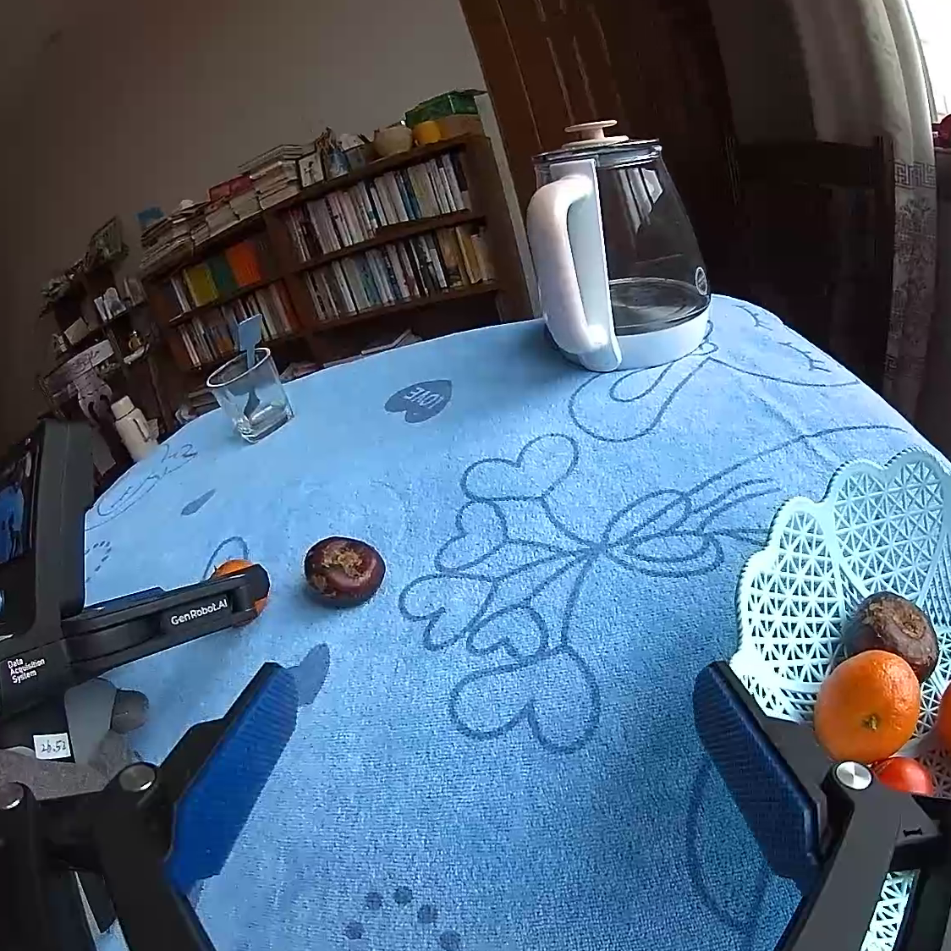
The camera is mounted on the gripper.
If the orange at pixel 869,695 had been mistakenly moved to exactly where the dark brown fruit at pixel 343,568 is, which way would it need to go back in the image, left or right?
right
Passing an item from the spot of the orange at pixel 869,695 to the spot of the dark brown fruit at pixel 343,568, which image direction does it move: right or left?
left
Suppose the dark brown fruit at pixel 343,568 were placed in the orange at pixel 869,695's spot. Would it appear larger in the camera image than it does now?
yes
